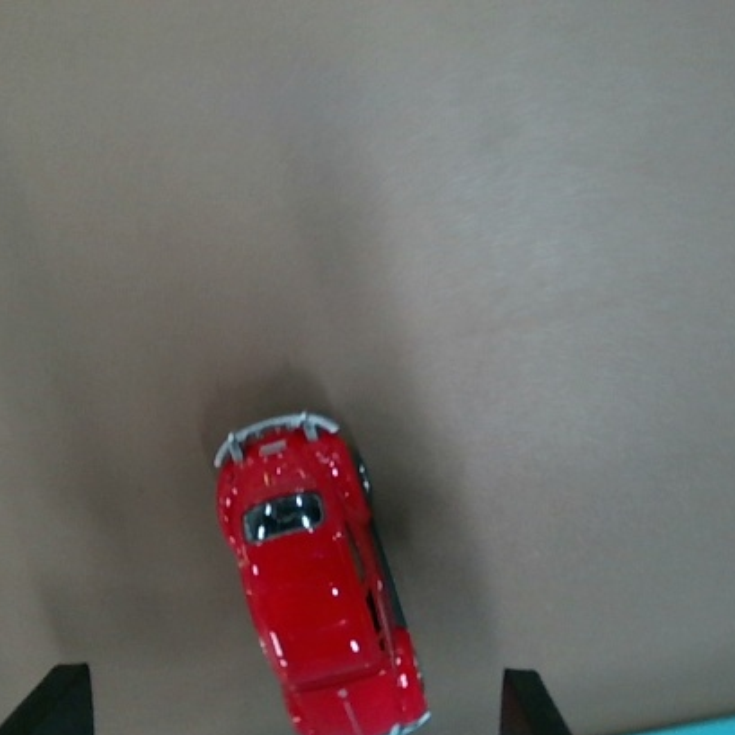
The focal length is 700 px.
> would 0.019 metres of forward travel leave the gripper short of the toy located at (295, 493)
yes
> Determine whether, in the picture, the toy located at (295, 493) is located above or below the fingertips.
above
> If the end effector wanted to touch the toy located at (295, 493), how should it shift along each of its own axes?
left by 0.003 metres, up by 0.041 metres and forward by 0.030 metres
